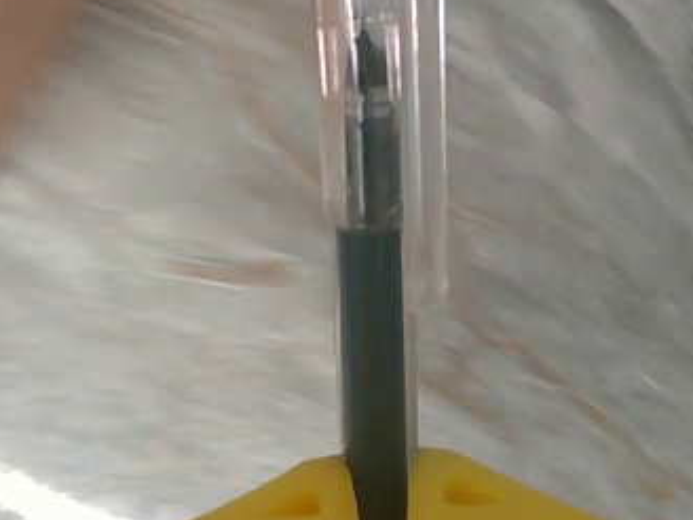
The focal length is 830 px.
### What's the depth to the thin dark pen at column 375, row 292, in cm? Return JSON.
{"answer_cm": 7.9}

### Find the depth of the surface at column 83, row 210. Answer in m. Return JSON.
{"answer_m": 0.184}

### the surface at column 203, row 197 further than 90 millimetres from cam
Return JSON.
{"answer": true}

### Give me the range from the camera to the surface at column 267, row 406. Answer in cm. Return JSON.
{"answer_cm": 18.5}

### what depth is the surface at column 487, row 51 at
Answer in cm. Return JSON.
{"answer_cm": 17.9}

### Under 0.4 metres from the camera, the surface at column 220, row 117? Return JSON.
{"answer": true}

